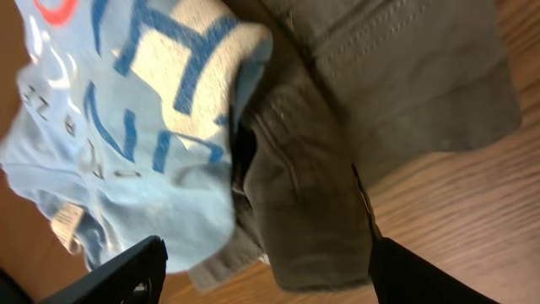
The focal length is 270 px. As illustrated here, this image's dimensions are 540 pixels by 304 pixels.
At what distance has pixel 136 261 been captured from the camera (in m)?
0.075

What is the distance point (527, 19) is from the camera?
0.534 ft

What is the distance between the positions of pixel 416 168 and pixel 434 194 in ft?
0.084

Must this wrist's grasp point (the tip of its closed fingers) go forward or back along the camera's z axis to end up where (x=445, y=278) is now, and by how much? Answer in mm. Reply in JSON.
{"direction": "back", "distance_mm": 31}

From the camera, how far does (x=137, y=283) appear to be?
0.250 feet

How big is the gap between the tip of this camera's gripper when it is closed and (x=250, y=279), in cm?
26.4

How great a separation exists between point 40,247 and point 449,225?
0.687 m

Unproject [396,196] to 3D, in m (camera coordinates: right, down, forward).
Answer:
(0.109, 0.038, 0.229)

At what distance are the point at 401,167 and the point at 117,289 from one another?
213 mm

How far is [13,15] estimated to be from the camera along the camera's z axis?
0.306 metres

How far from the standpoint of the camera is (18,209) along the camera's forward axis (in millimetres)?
518

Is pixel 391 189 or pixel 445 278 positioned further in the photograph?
pixel 391 189

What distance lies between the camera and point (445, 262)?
0.756ft

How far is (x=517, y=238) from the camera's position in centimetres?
20.4

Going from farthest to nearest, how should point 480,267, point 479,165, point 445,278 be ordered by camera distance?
point 480,267, point 479,165, point 445,278

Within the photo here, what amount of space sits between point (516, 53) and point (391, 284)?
0.179m

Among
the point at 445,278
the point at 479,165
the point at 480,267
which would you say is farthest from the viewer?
the point at 480,267

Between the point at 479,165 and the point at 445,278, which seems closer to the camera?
the point at 445,278

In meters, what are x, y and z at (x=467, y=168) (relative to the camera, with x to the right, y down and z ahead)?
(0.149, 0.013, 0.202)

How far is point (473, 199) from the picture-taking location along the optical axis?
0.680ft

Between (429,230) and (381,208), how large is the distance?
0.135 feet

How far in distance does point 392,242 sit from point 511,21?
0.174m

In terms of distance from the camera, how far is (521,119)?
173mm

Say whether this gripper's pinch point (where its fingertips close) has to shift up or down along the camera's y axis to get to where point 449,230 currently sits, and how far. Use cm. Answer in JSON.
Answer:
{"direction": "down", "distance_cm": 3.0}

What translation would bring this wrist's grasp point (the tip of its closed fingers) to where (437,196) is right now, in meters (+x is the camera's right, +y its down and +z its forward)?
(0.136, 0.001, 0.122)

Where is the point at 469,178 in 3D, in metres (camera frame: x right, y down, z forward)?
(0.152, 0.021, 0.204)
